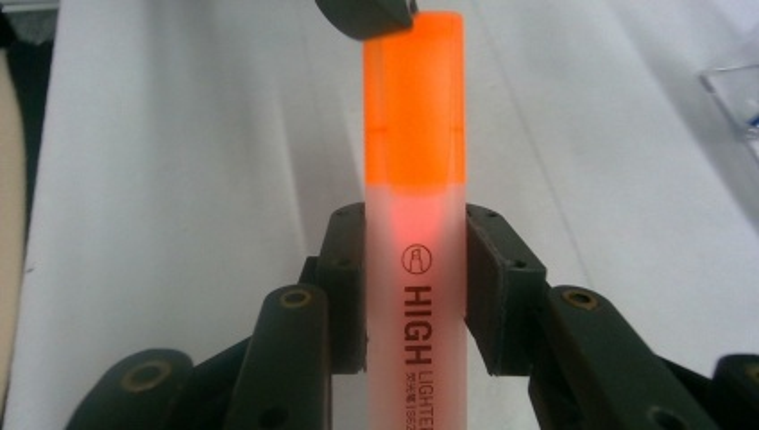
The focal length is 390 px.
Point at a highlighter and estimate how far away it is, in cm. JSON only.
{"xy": [414, 260], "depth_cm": 7.5}
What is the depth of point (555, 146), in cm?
17.4
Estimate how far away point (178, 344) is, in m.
0.13
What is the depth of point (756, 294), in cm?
15.6
